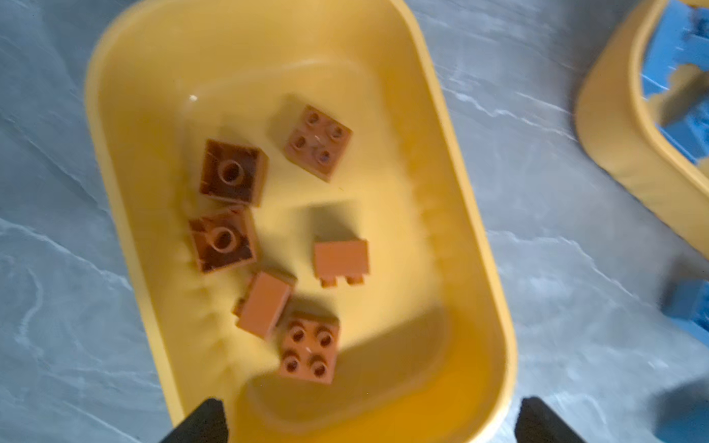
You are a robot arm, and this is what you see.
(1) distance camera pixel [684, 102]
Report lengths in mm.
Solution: I'd say 255 mm.
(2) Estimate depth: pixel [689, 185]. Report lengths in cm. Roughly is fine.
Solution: Looks like 19 cm.
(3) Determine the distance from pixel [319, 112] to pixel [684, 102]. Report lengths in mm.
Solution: 289 mm
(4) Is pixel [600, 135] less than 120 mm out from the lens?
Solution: no
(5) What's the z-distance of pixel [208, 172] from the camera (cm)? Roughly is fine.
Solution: Pixel [208, 172] sits about 21 cm away.
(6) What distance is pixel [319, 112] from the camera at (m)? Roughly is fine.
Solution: Roughly 0.21 m.
